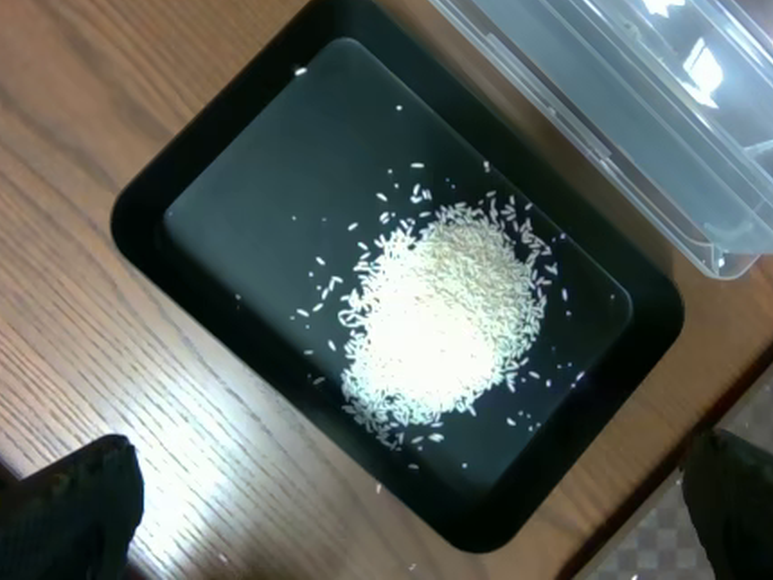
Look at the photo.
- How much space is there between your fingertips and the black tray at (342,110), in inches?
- Roughly 11.2 inches.
